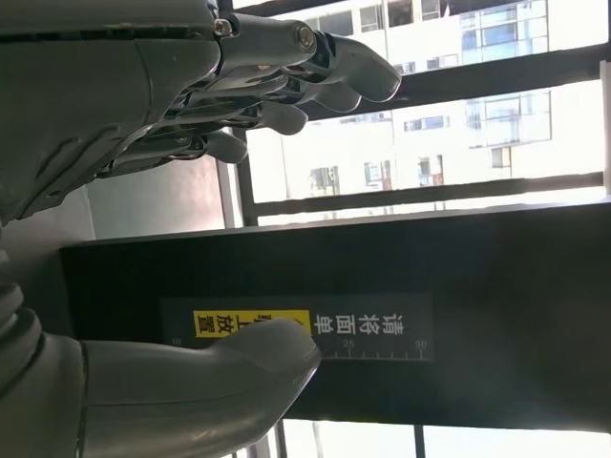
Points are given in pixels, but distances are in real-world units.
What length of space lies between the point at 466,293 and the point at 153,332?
22.0cm

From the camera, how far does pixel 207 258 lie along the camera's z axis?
0.936 feet

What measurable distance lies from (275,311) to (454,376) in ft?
0.394

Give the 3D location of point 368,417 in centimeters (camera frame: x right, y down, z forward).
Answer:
(4.2, 12.5, 27.4)

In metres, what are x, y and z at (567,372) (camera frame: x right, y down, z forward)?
(0.151, 0.083, 0.244)

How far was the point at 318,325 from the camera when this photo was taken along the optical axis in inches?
10.76

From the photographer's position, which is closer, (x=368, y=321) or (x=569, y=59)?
(x=368, y=321)

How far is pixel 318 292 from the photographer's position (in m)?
0.270

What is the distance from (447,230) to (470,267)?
26mm

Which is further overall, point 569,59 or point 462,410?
point 569,59

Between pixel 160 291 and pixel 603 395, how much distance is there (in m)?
0.286

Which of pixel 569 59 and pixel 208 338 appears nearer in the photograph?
pixel 208 338

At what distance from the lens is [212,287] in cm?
28.7

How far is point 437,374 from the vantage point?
10.24 inches

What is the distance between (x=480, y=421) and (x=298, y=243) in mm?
157

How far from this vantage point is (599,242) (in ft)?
0.763

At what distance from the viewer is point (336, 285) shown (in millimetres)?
267

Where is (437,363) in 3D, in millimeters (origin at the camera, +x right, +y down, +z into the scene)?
(82, 84, 259)

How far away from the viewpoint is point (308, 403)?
282 millimetres

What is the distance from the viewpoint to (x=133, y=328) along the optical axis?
30.5 centimetres

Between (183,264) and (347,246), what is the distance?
117mm
